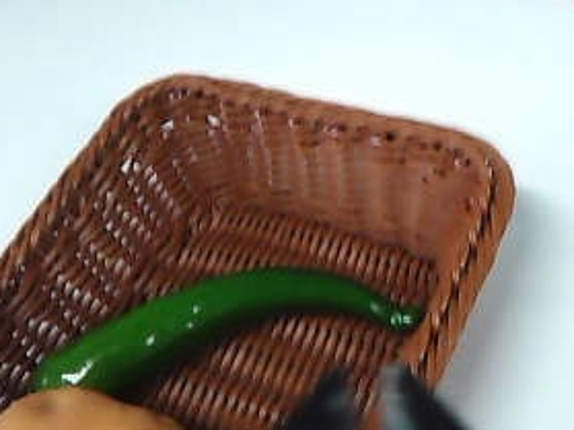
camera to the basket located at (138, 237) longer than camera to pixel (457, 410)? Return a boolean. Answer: True
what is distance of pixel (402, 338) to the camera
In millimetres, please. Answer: 399 millimetres
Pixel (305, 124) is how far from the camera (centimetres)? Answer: 42.0 centimetres
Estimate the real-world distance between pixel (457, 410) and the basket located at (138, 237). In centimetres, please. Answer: 17.0 centimetres
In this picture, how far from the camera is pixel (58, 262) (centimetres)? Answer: 41.7 centimetres
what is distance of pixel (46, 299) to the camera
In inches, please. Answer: 16.3 inches
